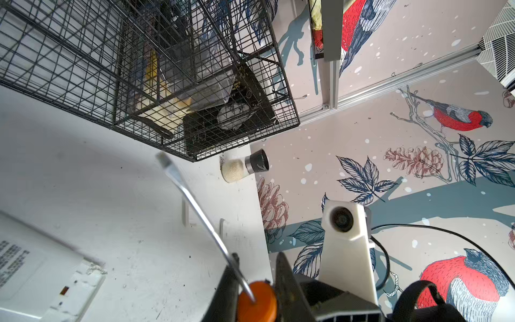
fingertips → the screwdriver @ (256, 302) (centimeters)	2.8
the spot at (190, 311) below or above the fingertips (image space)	below
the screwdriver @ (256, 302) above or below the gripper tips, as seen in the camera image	below
